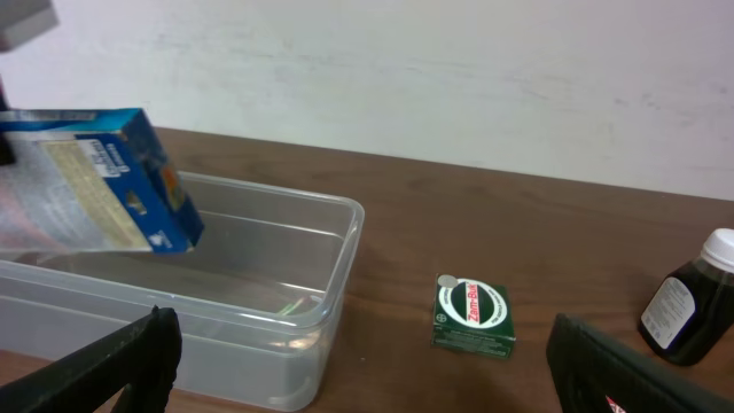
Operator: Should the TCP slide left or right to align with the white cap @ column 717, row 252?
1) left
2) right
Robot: 2
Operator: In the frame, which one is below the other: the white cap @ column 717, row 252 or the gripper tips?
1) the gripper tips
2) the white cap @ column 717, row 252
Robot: 1
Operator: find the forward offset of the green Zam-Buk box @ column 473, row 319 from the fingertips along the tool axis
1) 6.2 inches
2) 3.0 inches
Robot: 1
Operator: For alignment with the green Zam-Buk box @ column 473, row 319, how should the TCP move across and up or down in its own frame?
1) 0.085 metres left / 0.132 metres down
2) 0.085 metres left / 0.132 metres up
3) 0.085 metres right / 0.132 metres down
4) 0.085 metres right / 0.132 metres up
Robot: 3
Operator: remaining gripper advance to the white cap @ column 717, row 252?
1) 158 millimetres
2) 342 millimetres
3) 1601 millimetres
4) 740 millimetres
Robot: 1
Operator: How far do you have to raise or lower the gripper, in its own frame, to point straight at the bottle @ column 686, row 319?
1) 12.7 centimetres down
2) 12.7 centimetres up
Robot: 1
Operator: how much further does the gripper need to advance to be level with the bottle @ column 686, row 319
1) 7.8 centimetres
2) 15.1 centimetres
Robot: 2
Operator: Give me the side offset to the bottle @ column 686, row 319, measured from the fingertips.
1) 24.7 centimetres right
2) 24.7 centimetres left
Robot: 1
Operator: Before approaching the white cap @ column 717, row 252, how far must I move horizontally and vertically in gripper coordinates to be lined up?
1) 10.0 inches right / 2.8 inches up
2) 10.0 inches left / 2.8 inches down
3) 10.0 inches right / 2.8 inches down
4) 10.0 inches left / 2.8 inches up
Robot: 3
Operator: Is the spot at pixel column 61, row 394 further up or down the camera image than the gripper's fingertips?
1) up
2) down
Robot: 2
